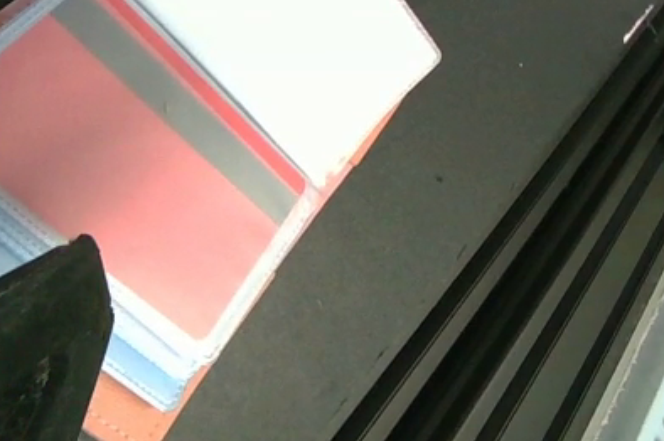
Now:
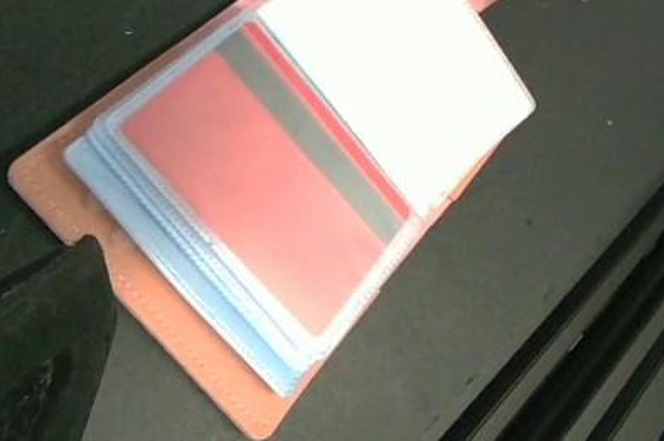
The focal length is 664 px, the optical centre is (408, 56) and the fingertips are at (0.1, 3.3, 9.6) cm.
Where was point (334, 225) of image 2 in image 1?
[217, 211]
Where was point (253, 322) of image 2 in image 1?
[123, 334]
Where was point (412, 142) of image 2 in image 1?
[304, 106]
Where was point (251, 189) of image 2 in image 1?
[109, 180]
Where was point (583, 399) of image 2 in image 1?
[501, 351]
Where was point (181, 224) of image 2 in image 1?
[18, 232]
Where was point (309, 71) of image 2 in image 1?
[178, 34]
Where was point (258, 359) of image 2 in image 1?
[131, 374]
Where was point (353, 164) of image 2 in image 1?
[236, 138]
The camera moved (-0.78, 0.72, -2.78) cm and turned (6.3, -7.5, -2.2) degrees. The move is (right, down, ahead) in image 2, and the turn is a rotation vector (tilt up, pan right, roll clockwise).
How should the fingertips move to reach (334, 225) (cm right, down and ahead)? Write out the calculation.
In image 1: (217, 211)
Lens distortion: small
Corrected for the turn = (217, 211) rotated by (-6.3, 7.5, 2.2) degrees = (297, 279)
Shift in y = 279 - 225 = 54 px
Pixels from centre = 279 - 56 = 223 px
Depth = (focal length × move down - pixels from centre × move ahead) / shift = (664 × 0.72 - 223 × (-2.78)) / 54 = (478.08 - (-619.94)) / 54 = 1098.02 / 54 = 20.3 cm
Right of the camera = (x - centre x) × depth / focal length = (334 - 408) × 20.3 / 664 = -2.3 cm
Down from the camera = (y - centre y) × depth / focal length = (225 - 56) × 20.3 / 664 = 5.2 cm
From the fingertips = (right, down, depth) - fingertips = (-2.3, 5.2, 20.3) - (0.1, 3.3, 9.6) = (-2.4, 1.9, 10.7) cm
Is that point where the fingertips would close? no
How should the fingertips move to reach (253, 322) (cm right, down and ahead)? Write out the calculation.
In image 1: (123, 334)
Lens distortion: small
Corrected for the turn = (123, 334) rotated by (-6.3, 7.5, 2.2) degrees = (198, 398)
Shift in y = 398 - 322 = 76 px
Pixels from centre = 398 - 56 = 342 px
Depth = (focal length × move down - pixels from centre × move ahead) / shift = (664 × 0.72 - 342 × (-2.78)) / 76 = (478.08 - (-950.76)) / 76 = 1428.84 / 76 = 18.8 cm
Right of the camera = (x - centre x) × depth / focal length = (253 - 408) × 18.8 / 664 = -4.4 cm
Down from the camera = (y - centre y) × depth / focal length = (322 - 56) × 18.8 / 664 = 7.5 cm
From the fingertips = (right, down, depth) - fingertips = (-4.4, 7.5, 18.8) - (0.1, 3.3, 9.6) = (-4.5, 4.2, 9.2) cm
Is that point where the fingertips would close? no
